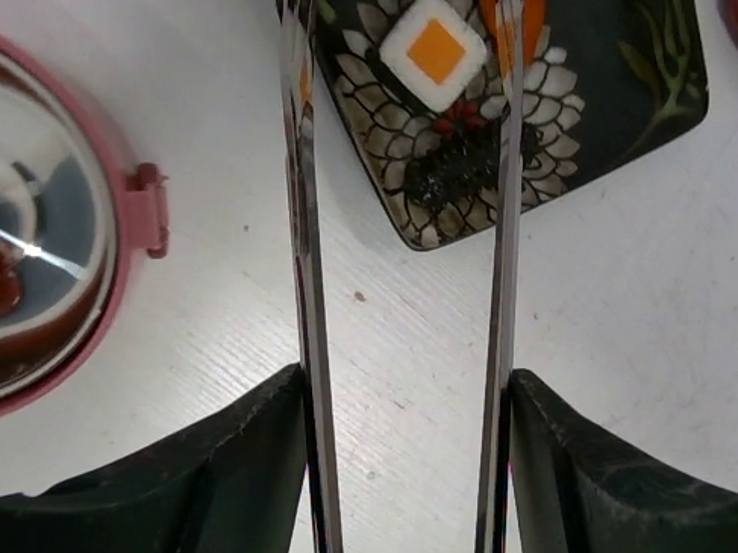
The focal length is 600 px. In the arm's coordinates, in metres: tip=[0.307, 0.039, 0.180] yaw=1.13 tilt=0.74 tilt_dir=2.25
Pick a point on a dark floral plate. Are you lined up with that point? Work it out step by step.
Dark floral plate: pixel (617, 73)
Going straight down, the gripper lands at: (301, 277)
Offset right in the picture: about 0.168 m
Offset up in the picture: about 0.104 m
Picture right, in the arm's axes = (cos(yaw), sin(yaw)) = (cos(1.13), sin(1.13)) = (0.427, 0.904)
Picture up, in the arm's axes = (-sin(yaw), cos(yaw)) = (-0.904, 0.427)
Move = offset right * picture right + offset up * picture up = 0.168 * (0.427, 0.904) + 0.104 * (-0.904, 0.427) = (-0.022, 0.196) m
New position = tip + move = (0.307, 0.039) + (-0.022, 0.196) = (0.285, 0.235) m
Distance to move = sqrt((-0.022)^2 + 0.196^2) = 0.197 m
Lined up (within 0.02 m)? 0.197 >= 0.02, so no
